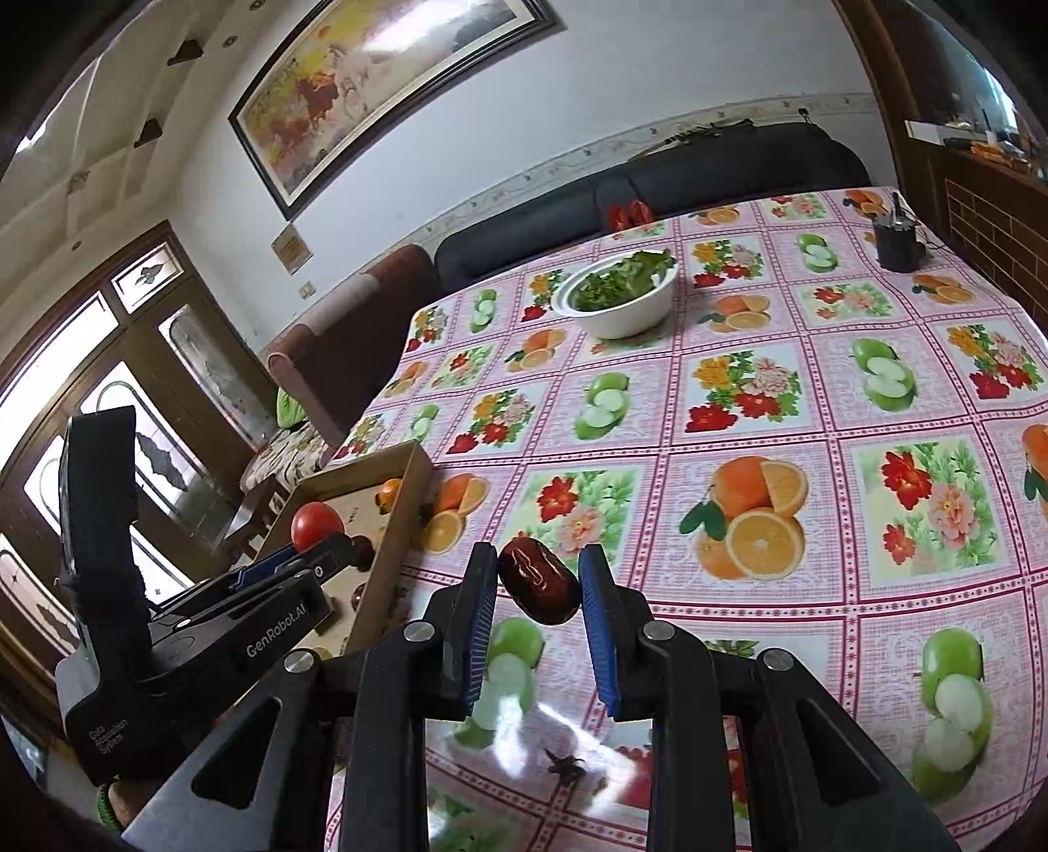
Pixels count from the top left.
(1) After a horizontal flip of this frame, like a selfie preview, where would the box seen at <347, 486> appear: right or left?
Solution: right
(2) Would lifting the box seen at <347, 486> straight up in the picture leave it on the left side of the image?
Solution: yes
